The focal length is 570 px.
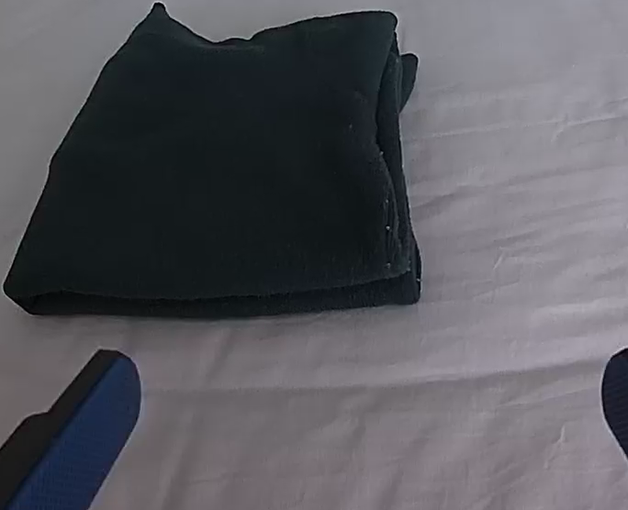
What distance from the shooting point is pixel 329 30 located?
389 mm

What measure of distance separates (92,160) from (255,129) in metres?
0.107

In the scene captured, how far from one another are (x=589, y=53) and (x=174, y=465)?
416 millimetres

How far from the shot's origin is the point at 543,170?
12.75 inches

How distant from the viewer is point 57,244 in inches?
12.09

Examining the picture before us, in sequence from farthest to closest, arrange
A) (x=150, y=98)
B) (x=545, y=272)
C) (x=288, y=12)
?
(x=288, y=12) > (x=150, y=98) > (x=545, y=272)

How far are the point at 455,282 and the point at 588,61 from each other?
24.2 cm

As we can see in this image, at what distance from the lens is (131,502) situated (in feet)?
0.776

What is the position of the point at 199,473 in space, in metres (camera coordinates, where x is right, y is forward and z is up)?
(-0.053, 0.243, -0.101)

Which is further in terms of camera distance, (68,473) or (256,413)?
(256,413)

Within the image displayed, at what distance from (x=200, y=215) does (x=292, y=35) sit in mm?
174

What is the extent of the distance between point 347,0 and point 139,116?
0.266 m

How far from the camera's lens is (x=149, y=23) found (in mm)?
444

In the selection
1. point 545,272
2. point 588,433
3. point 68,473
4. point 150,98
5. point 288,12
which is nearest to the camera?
point 68,473

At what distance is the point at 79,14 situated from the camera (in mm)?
621

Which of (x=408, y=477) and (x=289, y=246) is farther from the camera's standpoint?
(x=289, y=246)

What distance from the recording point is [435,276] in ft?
0.954

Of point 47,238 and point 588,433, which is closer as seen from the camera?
point 588,433

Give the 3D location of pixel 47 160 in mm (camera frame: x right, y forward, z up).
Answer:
(-222, 427, 72)

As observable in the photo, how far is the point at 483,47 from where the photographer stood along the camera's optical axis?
1.384ft

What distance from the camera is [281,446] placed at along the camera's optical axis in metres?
0.246

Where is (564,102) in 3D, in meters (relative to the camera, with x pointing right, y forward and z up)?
(0.177, 0.362, 0.106)

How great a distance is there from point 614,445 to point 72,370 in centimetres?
27.4
